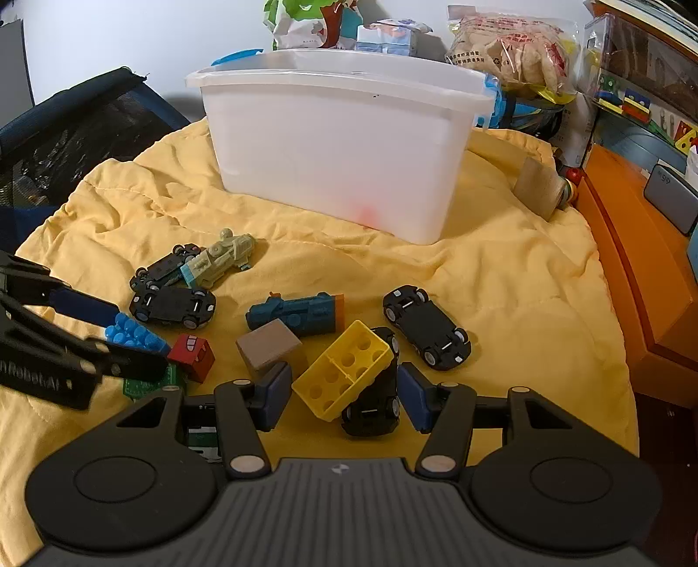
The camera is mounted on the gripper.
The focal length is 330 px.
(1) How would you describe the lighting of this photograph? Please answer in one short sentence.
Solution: The scene is evenly and adequately lit, with only soft shadows.
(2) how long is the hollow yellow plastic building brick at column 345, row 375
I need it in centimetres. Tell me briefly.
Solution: Roughly 4.6 centimeters at its longest.
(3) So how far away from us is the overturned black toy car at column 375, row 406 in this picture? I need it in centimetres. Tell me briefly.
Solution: Depth: 15.4 centimeters.
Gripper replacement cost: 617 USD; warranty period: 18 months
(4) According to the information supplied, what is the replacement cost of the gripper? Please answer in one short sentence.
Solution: The replacement cost of the gripper is 617 USD.
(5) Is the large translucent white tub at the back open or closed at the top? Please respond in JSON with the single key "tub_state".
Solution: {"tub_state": "open"}
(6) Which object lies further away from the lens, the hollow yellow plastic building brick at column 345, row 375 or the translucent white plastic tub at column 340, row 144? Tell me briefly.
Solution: My answer is the translucent white plastic tub.
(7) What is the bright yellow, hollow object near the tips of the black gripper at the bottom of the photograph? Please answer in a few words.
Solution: A plastic toy building brick
